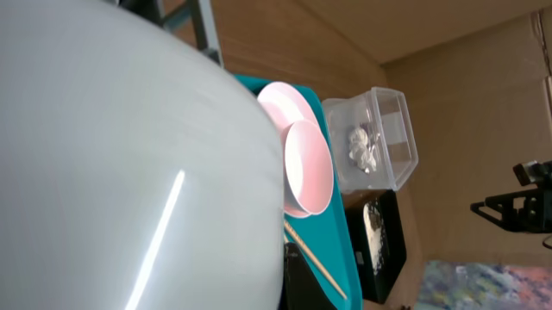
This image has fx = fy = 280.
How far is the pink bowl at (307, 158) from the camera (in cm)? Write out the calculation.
Real size: about 12.2 cm
Opposite edges: (307, 120), (310, 212)
Size in the image = sqrt((310 - 307)^2 + (212 - 120)^2) = 92 px
Distance from the camera = focal length * real size / size in the image = 280 * 12.2 / 92 = 37.1 cm
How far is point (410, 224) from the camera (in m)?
1.01
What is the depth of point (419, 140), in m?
1.08
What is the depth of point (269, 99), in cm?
36.5
